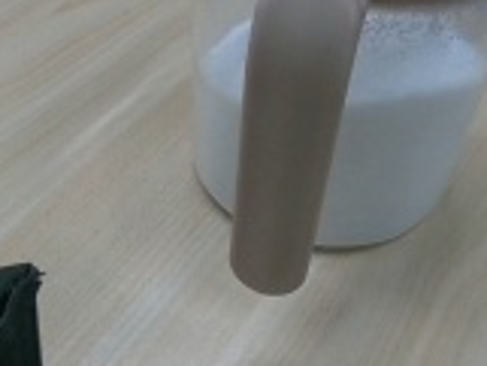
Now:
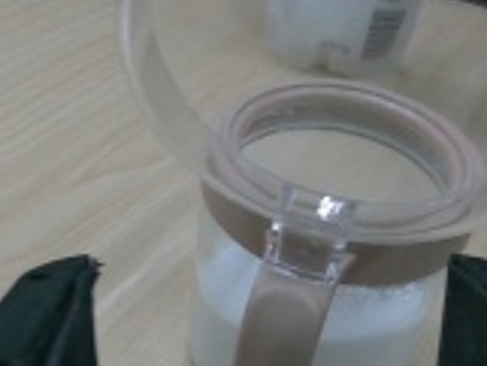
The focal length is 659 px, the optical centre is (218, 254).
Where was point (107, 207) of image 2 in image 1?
[92, 32]
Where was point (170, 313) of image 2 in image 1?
[172, 134]
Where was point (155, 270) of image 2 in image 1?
[152, 93]
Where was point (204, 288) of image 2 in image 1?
[204, 69]
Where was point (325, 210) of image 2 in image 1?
out of view
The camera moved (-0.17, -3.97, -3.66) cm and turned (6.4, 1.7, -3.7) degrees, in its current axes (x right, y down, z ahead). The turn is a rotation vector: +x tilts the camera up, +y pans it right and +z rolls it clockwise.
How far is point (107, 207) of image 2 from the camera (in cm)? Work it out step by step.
In image 1: (92, 32)
Lens distortion: small
Corrected for the turn = (92, 32) rotated by (-6.4, -1.7, 3.7) degrees = (88, 102)
Parallax in y = 102 - 207 = -105 px
Pixels from centre = 102 - 254 = -152 px
Depth = (focal length * move down - pixels from centre * move ahead) / parallax = (659 * (-3.97) - (-152) * (-3.66)) / (-105) = (-2616.23 - 556.32) / (-105) = -3172.55 / (-105) = 30.2 cm
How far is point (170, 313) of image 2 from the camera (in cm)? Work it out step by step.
In image 1: (172, 134)
Lens distortion: small
Corrected for the turn = (172, 134) rotated by (-6.4, -1.7, 3.7) degrees = (158, 205)
Parallax in y = 205 - 313 = -108 px
Pixels from centre = 205 - 254 = -49 px
Depth = (focal length * move down - pixels from centre * move ahead) / parallax = (659 * (-3.97) - (-49) * (-3.66)) / (-108) = (-2616.23 - 179.34) / (-108) = -2795.57 / (-108) = 25.9 cm
